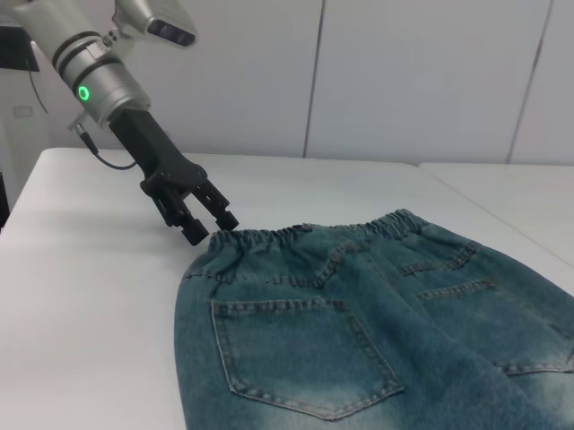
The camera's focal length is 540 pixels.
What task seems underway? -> A robot arm seems to be handling a pair of jeans, perhaps to fold or straighten them.
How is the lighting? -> The scene is brightly and fairly evenly lit.
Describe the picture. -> A robot arm with a dark gripper reaches to the waistband of blue denim jeans lying on a white surface.
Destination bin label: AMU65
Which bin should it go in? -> Bin AMU65
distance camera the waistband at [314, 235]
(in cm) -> 55.9
